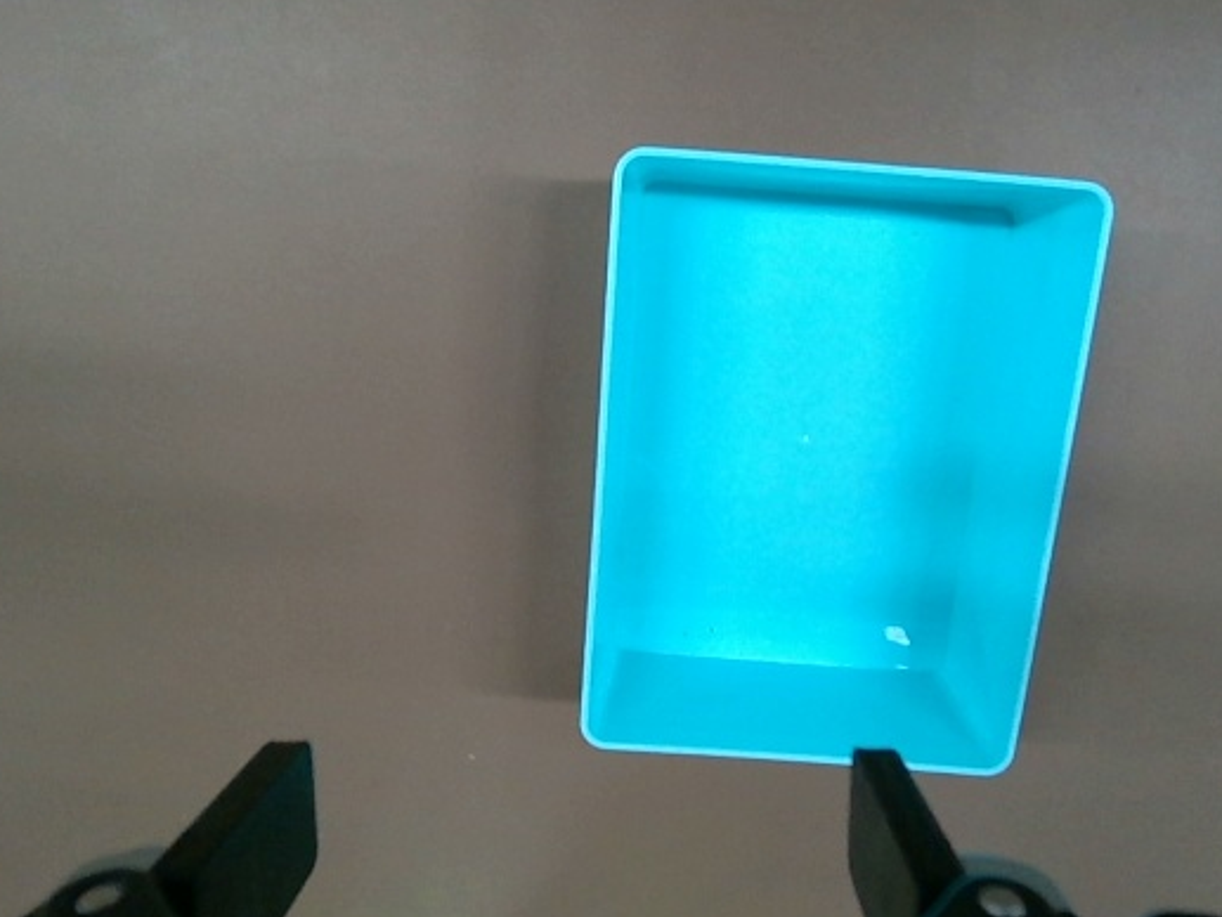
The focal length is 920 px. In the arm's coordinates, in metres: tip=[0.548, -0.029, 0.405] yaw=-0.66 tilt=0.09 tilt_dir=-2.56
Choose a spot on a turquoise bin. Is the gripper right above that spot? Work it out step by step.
Turquoise bin: at (847, 343)
Spot straight below the gripper: (645, 400)
Offset right in the picture ~ 0.122 m
Offset up in the picture ~ 0.033 m
Picture right, in the arm's axes = (cos(yaw), sin(yaw)) = (cos(-0.66), sin(-0.66)) = (0.790, -0.613)
Picture up, in the arm's axes = (-sin(yaw), cos(yaw)) = (0.613, 0.790)
Move = offset right * picture right + offset up * picture up = 0.122 * (0.790, -0.613) + 0.033 * (0.613, 0.790) = (0.117, -0.049) m
Goal = tip + move = (0.548, -0.029) + (0.117, -0.049) = (0.665, -0.078) m
Distance to move = sqrt(0.117**2 + (-0.049)**2) = 0.127 m
Lined up (within 0.02 m)? 0.127 >= 0.02, so no
